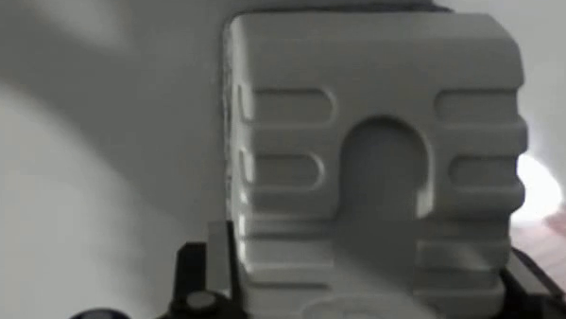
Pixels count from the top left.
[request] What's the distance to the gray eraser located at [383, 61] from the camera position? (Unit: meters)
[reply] I'd say 0.134 m.
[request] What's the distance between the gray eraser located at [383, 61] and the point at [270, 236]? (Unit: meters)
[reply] Just about 0.040 m.
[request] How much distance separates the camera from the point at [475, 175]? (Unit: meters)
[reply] It's about 0.137 m away.
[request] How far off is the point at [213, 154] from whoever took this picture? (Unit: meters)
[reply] Its depth is about 0.189 m.
